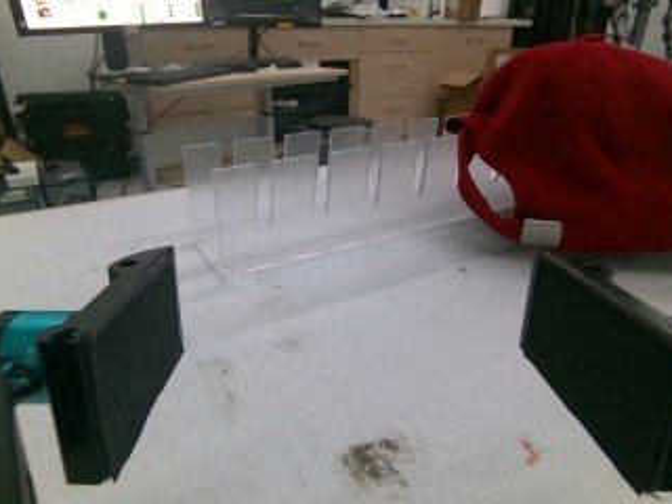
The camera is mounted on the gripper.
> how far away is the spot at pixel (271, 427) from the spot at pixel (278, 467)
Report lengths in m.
~0.019 metres
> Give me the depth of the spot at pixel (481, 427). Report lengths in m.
~0.177 metres
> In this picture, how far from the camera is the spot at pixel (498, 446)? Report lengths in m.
~0.169 metres
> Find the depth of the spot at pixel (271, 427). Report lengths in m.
~0.174 metres
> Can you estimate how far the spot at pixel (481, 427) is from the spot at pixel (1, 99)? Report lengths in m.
~2.846 metres
